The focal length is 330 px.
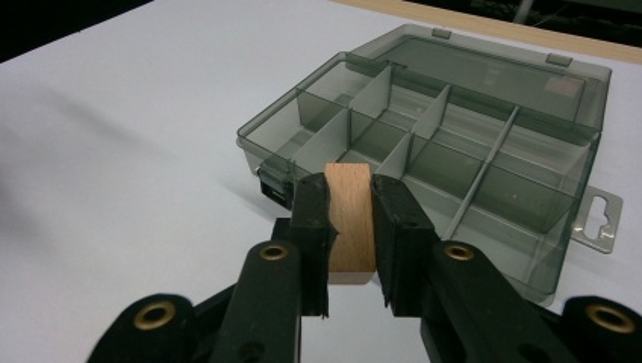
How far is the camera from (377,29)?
39.8 centimetres

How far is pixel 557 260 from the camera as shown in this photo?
0.15 metres

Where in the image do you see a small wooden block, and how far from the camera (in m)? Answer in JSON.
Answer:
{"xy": [350, 220], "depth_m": 0.093}

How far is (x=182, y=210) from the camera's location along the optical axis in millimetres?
232

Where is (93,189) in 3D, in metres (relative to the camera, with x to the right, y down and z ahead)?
(-0.174, 0.007, 0.251)

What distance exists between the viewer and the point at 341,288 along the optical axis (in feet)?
0.62

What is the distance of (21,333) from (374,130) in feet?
0.79

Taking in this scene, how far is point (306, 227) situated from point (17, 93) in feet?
1.42

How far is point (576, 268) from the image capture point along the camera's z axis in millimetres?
190

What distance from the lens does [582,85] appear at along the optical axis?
286 millimetres

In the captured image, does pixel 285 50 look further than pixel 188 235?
Yes

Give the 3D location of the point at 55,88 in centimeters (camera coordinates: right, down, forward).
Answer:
(-28.5, -9.9, 35.1)

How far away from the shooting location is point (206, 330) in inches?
2.59

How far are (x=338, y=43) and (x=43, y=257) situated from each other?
0.34 m

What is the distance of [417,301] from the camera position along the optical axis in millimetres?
79

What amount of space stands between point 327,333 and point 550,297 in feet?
0.34

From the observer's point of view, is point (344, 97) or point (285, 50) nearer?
point (344, 97)

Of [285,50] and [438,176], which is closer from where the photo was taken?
[438,176]
